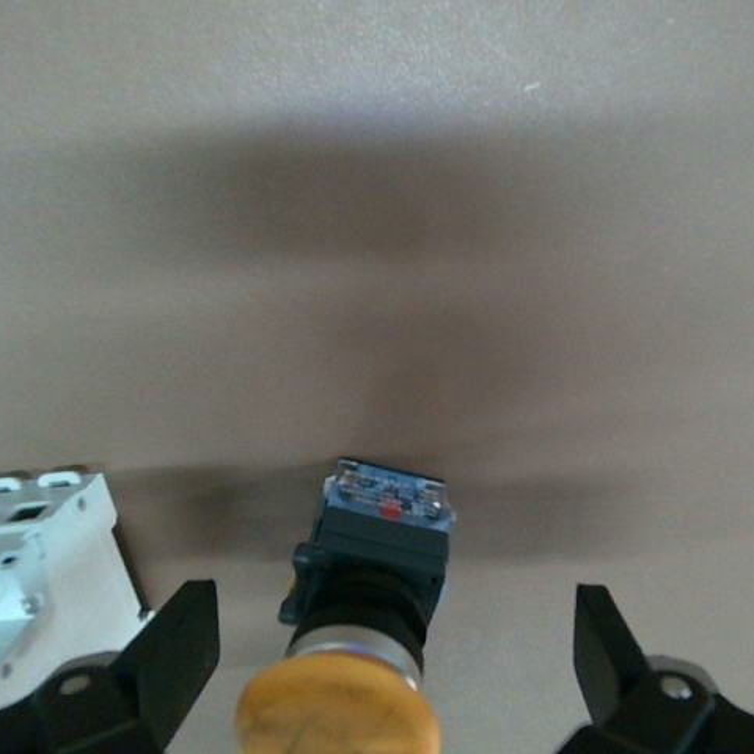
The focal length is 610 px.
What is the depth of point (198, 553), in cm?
18.6
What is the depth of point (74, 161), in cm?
14.2
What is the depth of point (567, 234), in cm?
15.3
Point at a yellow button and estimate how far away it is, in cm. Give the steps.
Position in the image: (336, 715)
Edge pixels: (239, 702), (426, 702)
Span in the image = 426 − 239 = 187 px
True span ≈ 3.4 cm
Depth = focal length × true span ÷ span in the image = 610 × 3.4 ÷ 187 = 11.1 cm
